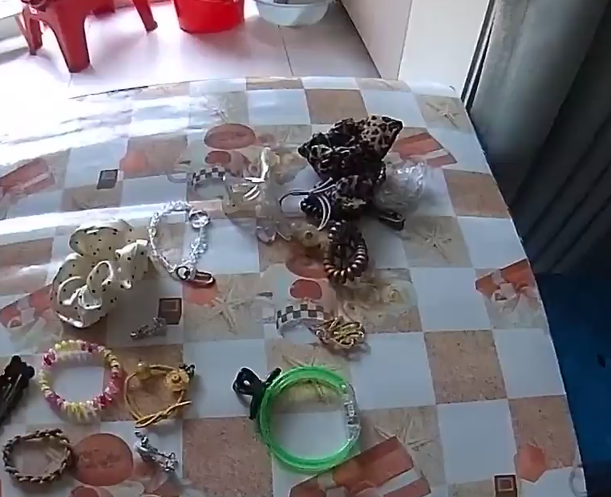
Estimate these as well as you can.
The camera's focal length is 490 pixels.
- For this image, determine the depth of the spot at (x=196, y=55). [mm] No need to be exact.
- 1540 mm.
- Work out how far the spot at (x=83, y=169) is from the spot at (x=556, y=173). [mm] No need to be exact.
- 542 mm.
- The spot at (x=196, y=55) from the spot at (x=575, y=476), distance in mm? No need to be exact.
- 1568 mm.
- Estimate how far the spot at (x=120, y=274) lies from the spot at (x=581, y=153) in the physical scene. [mm] No need to be exact.
- 522 mm.
- So how far away from us is the spot at (x=575, y=476) in this picture in mm? No need to be exact.
- 330 mm.
- the spot at (x=581, y=153) vs the spot at (x=379, y=69), which is further away
- The spot at (x=379, y=69).
- farther from camera: the spot at (x=120, y=274) or the spot at (x=556, y=173)?
- The spot at (x=556, y=173).
